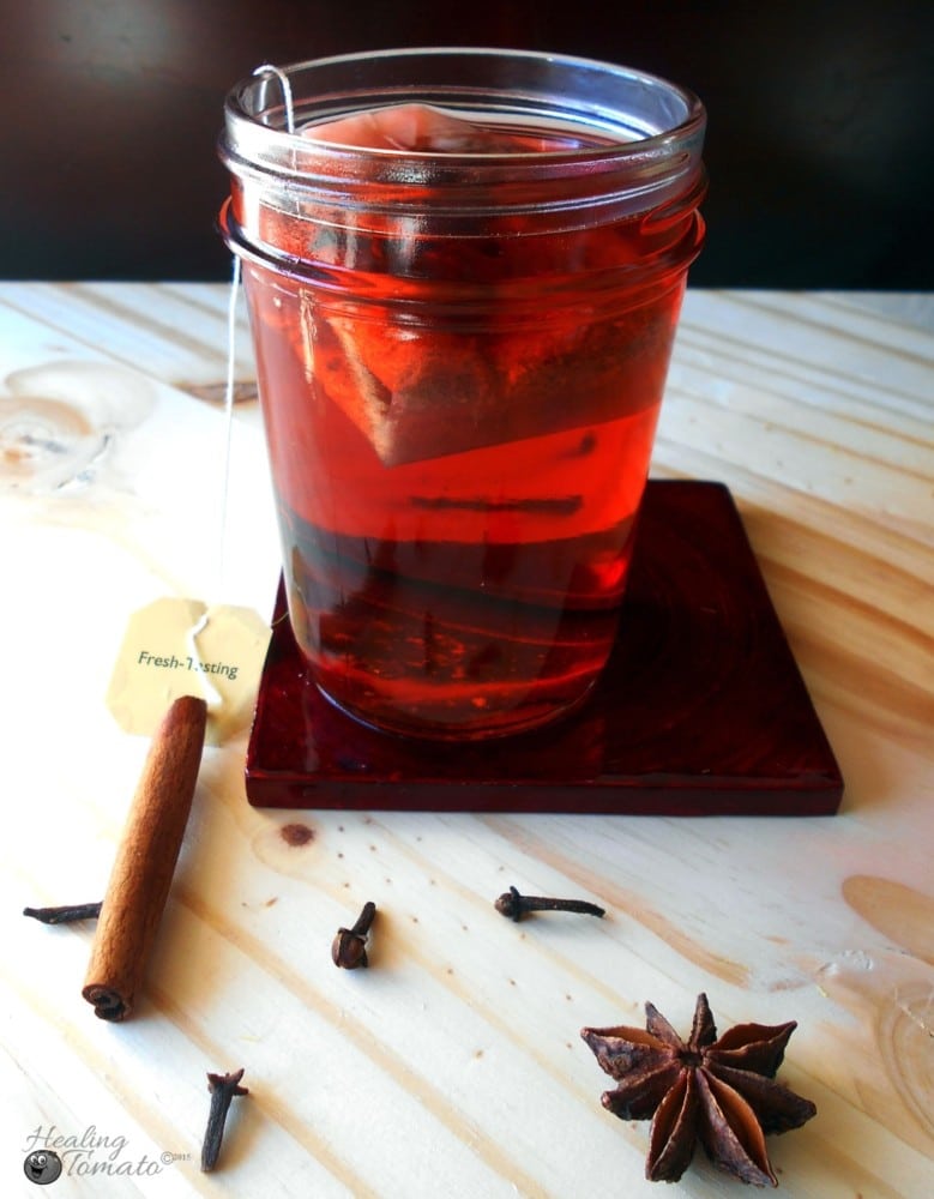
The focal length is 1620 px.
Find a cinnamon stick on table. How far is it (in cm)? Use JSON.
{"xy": [146, 861], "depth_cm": 24.2}
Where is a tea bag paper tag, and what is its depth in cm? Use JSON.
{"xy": [188, 664], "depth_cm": 28.5}
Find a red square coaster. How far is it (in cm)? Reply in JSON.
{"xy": [634, 724], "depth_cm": 26.9}
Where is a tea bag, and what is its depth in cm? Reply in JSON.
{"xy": [456, 353], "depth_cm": 22.0}
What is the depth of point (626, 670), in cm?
28.0
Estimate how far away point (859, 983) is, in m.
0.24
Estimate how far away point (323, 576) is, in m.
0.25
